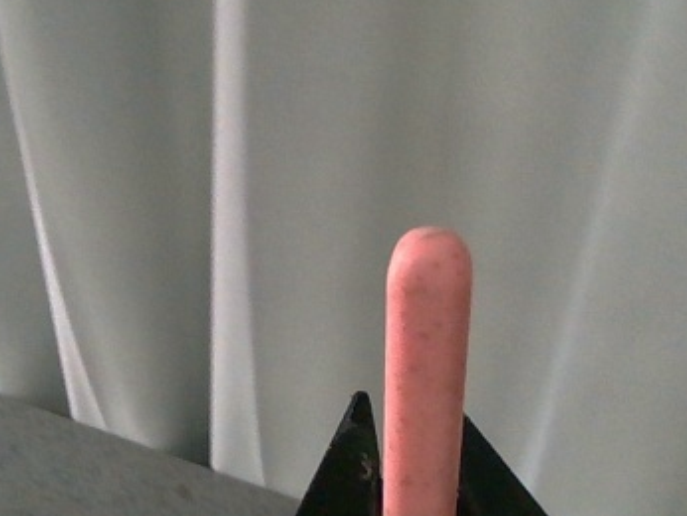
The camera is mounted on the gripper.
Question: So how much further back is the spot at (106, 239) than the spot at (539, 225), then?
Answer: 7.7 centimeters.

Question: Is it the spot at (572, 461) or the spot at (505, 6) that's closer to the camera?
Answer: The spot at (505, 6).

Question: distance camera the spot at (515, 30)
Answer: 36.3 centimeters.

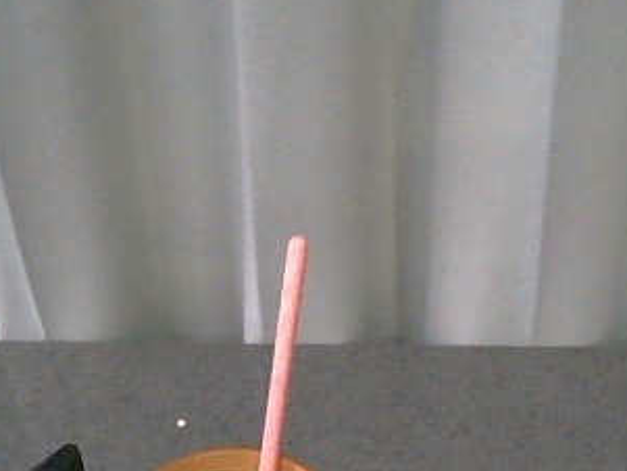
Question: Is it the spot at (30, 71) or the spot at (336, 336) that's closer to the camera?
Answer: The spot at (30, 71).

Question: distance camera the spot at (594, 307)
Answer: 62.9 centimeters.

